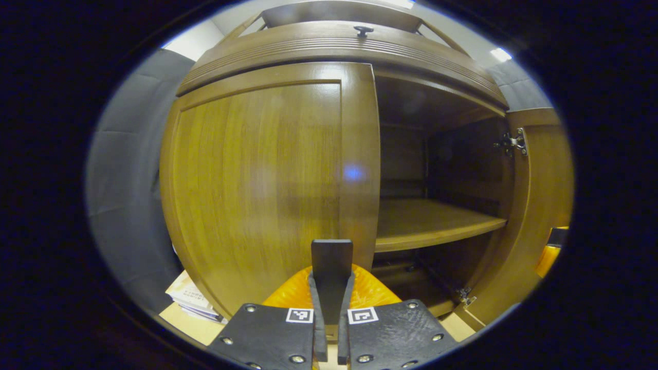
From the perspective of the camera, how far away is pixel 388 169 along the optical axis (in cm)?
53.1

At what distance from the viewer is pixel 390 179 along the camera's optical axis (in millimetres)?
535

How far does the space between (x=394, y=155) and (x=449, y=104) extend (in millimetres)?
331

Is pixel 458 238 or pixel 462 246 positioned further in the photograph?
pixel 462 246

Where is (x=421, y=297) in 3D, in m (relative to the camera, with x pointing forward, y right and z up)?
(0.318, 0.273, -0.368)

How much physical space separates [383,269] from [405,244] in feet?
1.48

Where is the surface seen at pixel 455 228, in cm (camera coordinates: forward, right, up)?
(19.0, 19.5, -7.2)

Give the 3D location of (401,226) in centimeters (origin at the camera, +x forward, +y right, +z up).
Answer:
(23.3, 11.5, -7.0)

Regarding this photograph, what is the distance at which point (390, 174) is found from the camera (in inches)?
20.98

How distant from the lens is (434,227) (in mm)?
212

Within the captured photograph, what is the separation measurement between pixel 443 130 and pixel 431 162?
0.475 feet

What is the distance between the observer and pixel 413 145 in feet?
1.70

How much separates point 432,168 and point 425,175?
0.162 feet

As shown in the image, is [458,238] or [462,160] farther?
[462,160]

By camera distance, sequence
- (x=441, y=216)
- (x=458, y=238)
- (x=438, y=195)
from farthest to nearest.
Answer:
(x=438, y=195) → (x=441, y=216) → (x=458, y=238)

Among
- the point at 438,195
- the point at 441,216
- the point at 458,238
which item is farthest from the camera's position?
the point at 438,195

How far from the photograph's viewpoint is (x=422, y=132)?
19.75 inches

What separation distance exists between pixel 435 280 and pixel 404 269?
14.4 cm

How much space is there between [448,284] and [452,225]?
0.32 m

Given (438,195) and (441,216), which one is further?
(438,195)

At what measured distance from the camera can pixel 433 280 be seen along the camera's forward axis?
382mm

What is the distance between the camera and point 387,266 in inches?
20.93

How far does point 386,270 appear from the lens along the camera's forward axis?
51.4cm
